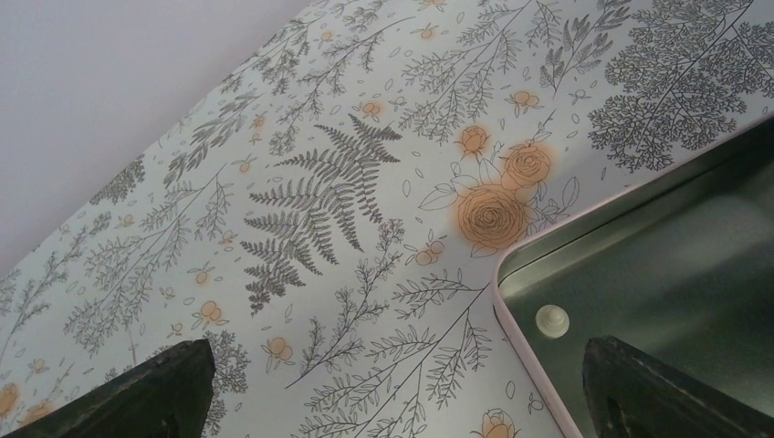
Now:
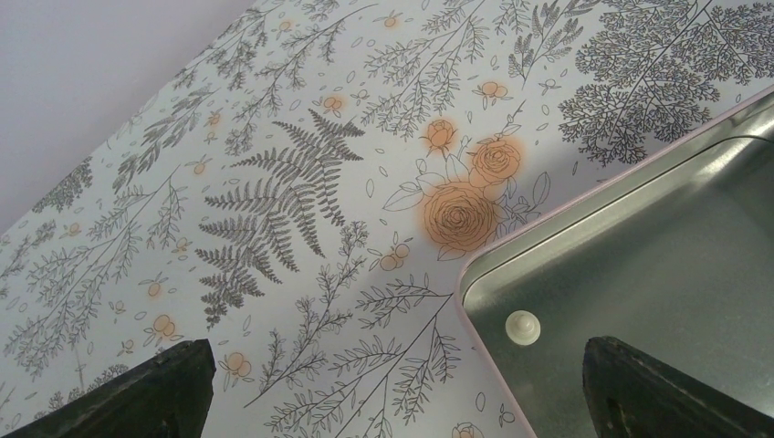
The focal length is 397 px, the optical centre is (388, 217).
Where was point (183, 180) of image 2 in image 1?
[229, 177]
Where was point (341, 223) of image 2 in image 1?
[379, 220]
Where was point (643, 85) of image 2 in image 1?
[671, 96]
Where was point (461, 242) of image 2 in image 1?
[493, 240]
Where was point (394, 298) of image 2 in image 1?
[429, 291]
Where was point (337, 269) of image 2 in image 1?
[374, 263]
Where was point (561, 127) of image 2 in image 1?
[590, 135]
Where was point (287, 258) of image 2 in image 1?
[327, 252]
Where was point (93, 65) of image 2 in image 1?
[152, 70]
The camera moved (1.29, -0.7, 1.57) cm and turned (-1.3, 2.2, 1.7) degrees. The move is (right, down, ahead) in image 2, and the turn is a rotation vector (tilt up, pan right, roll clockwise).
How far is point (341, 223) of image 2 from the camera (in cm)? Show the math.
Same point in image 1: (379, 220)
Lens distortion: small
With the camera's turn undone = (379, 220) rotated by (1.3, -2.2, -1.7) degrees = (364, 211)
Disparity in x = 364 - 341 = 23 px
Pixels from centre = 364 - 388 = -24 px
Depth = (focal length * move right - pixels from centre * move ahead) / disparity = (397 * 1.29 - (-24) * 1.57) / 23 = (512.13 - (-37.68)) / 23 = 549.81 / 23 = 23.9 cm
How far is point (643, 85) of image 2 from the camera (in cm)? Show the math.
Same point in image 1: (671, 96)
Lens distortion: small
With the camera's turn undone = (671, 96) rotated by (1.3, -2.2, -1.7) degrees = (647, 81)
Disparity in x = 647 - 643 = 4 px, too small to triangulate
Depth by eye ≈ 23.0 cm
